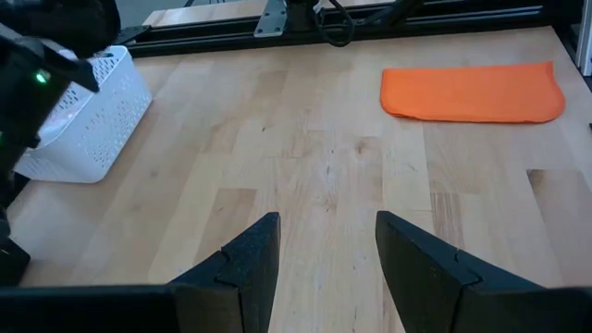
Estimate, in the real 3D scene, the distance from pixel (509, 73) to pixel (183, 114). Use millimeters. Just the number.
Answer: 448
I want to know how far pixel (101, 185) is from the camera. Use millimeters. Just the number.
Answer: 395
Of pixel (492, 93) and pixel (183, 114), which one is farther from the camera?
Answer: pixel (183, 114)
Please tell me the depth of pixel (152, 135) as seen from the camera. Use millimeters. Just the number.
Answer: 434
Estimate the distance from the camera to pixel (345, 83). Use millimeters. Just the number.
Answer: 424
How much distance separates the camera from pixel (368, 23)? Use millimeters. Just the number.
Answer: 463
Estimate the distance from the camera to pixel (509, 73). Use millimeters. Just the number.
Answer: 376
